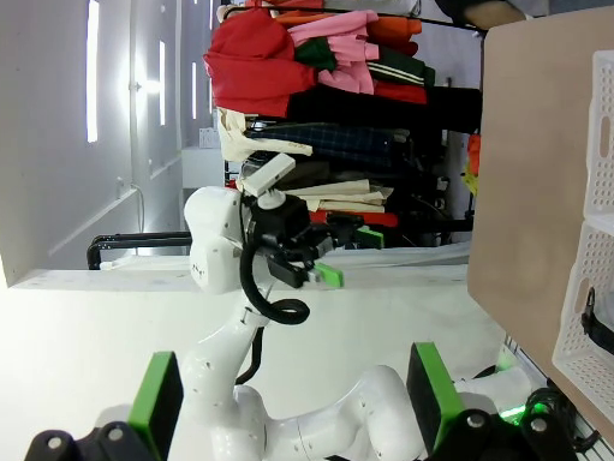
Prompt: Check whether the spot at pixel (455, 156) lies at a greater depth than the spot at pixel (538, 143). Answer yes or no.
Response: Yes.

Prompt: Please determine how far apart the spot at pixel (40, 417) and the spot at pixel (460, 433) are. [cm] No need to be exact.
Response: 256 cm.

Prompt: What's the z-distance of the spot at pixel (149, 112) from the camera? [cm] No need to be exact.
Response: 418 cm.

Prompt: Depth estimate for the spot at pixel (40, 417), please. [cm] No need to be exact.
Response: 192 cm.

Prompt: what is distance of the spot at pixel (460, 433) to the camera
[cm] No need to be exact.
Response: 9 cm.

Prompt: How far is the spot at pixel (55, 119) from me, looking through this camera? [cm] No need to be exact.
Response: 225 cm.

